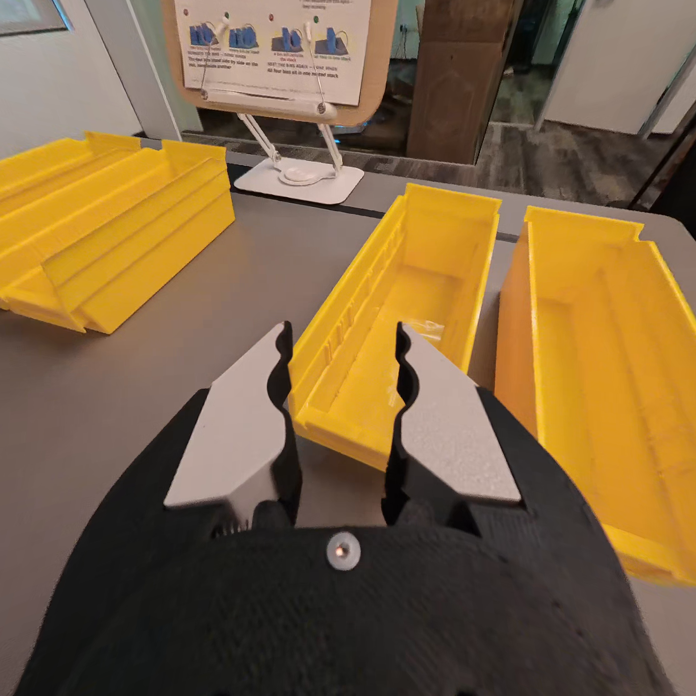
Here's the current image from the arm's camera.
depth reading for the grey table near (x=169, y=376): 29.2 cm
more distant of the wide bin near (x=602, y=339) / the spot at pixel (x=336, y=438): the wide bin near (x=602, y=339)
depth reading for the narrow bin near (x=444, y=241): 36.4 cm
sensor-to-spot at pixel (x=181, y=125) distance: 303.3 cm
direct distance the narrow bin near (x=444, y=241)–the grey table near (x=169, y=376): 34.7 cm
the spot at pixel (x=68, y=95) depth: 231.8 cm
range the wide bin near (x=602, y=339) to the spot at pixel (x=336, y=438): 27.7 cm
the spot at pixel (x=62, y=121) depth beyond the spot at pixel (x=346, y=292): 208.1 cm
